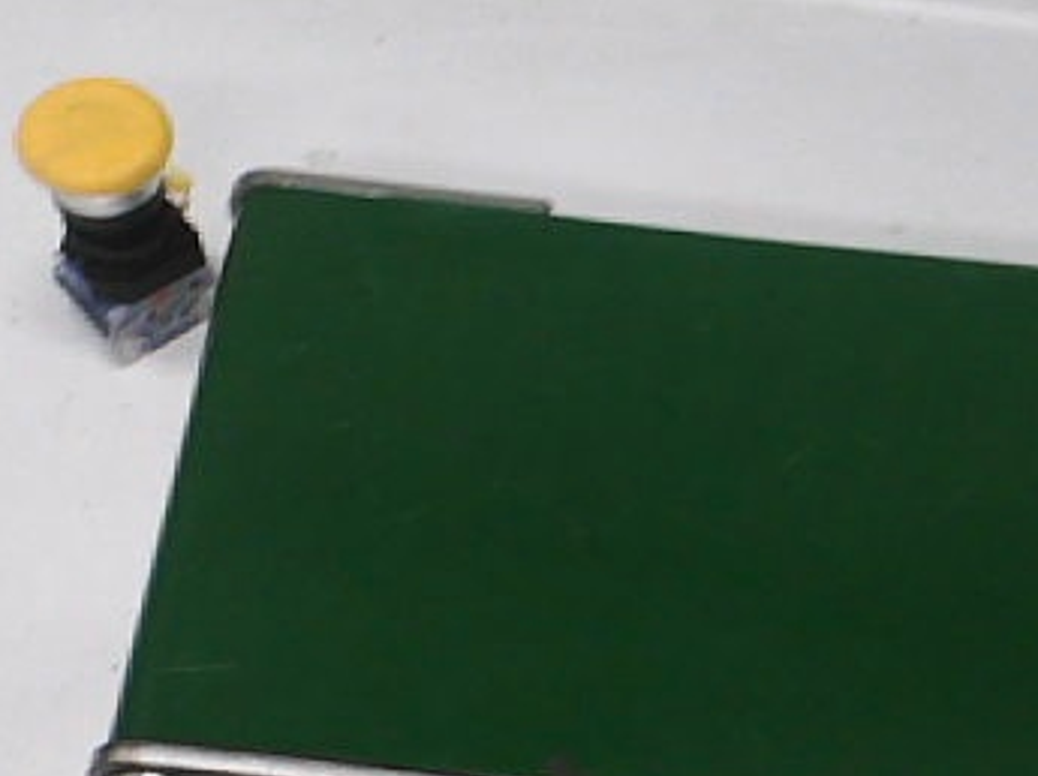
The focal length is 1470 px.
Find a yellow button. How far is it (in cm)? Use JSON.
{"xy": [91, 136], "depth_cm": 36.6}
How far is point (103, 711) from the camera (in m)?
0.372
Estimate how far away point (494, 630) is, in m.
0.312
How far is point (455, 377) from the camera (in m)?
0.342
